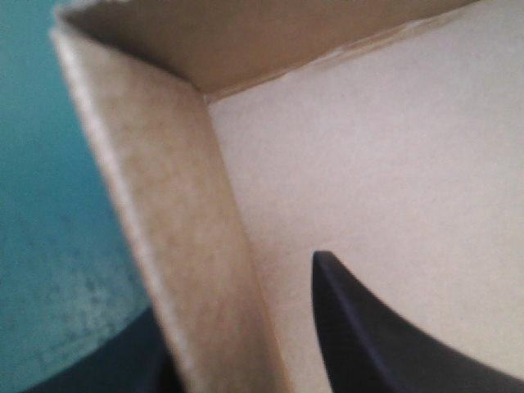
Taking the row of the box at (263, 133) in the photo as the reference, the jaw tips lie below it.
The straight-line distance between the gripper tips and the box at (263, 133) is 6.4 cm.
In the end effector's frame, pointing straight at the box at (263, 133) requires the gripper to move up.
